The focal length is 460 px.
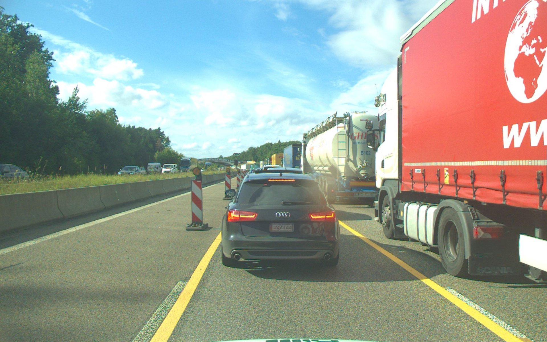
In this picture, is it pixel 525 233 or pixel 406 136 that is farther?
pixel 406 136

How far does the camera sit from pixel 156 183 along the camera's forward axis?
85.0ft

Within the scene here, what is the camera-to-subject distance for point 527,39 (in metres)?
4.90

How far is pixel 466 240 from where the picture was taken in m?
6.66

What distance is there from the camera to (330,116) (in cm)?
2059

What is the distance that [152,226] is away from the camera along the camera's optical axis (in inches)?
474

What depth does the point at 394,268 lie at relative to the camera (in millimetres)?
7213

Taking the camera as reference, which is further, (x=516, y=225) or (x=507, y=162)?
(x=516, y=225)

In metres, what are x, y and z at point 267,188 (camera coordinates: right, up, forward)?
(-0.14, -0.28, 6.58)

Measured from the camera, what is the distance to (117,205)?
18454 mm

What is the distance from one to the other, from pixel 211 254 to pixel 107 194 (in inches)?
429

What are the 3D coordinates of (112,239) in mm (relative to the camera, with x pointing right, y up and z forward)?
(-3511, -1450, 9791)

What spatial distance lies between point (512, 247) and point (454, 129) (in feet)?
5.63

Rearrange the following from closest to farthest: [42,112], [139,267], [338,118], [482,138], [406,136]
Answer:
[482,138] < [139,267] < [406,136] < [338,118] < [42,112]

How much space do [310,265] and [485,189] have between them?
2648mm

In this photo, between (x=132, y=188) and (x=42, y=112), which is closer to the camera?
(x=132, y=188)

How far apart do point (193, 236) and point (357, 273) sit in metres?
4.69

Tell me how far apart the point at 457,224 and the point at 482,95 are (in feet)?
6.34

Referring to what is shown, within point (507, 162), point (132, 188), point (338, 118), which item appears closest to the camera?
point (507, 162)

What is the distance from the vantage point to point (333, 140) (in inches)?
761

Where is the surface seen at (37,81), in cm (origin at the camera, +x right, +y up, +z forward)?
(-2975, 1016, 5687)

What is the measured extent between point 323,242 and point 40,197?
9.21 m

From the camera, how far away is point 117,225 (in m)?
12.2
